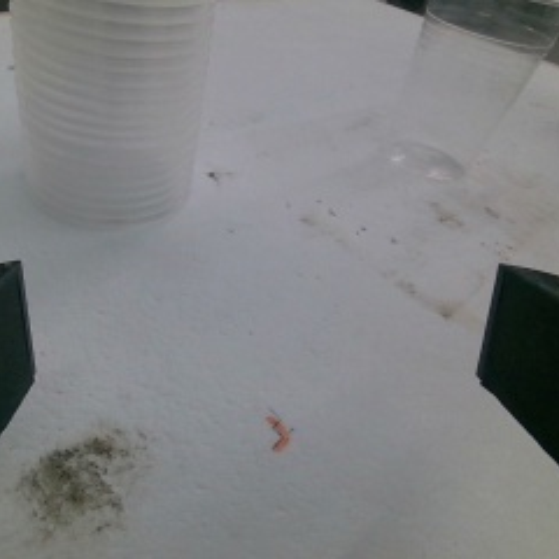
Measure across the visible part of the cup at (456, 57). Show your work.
Real size ≈ 5.8 cm
Opposite edges: (421, 31), (513, 99)
Apparent size = √((513 − 421)² + (99 − 31)²) = 114 px
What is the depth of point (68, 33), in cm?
15.7
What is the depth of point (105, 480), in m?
0.13
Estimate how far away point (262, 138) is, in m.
0.28
